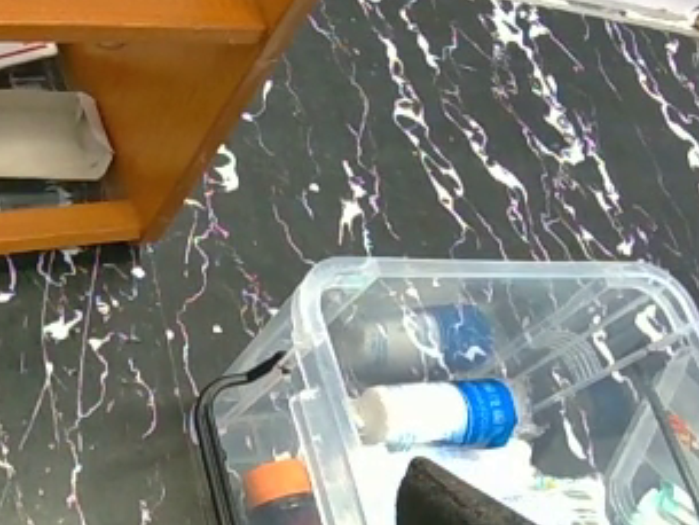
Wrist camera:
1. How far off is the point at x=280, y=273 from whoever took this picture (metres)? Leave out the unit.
0.491
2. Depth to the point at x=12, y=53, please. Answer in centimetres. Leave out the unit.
45.0
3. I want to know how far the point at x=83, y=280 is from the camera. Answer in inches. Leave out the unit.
16.7
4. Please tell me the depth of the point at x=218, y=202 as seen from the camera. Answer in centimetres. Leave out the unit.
49.4
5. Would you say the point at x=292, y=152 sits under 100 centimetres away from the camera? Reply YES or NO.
YES
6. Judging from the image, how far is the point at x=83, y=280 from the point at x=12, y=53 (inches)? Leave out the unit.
5.0
